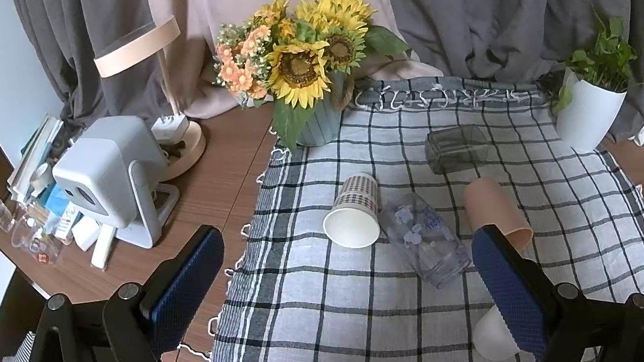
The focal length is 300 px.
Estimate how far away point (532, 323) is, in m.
0.061
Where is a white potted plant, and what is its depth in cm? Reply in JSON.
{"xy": [598, 76], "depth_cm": 41.0}
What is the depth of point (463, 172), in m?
0.489
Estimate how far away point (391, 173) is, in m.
0.504
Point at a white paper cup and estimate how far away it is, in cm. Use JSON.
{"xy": [352, 221], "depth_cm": 37.3}
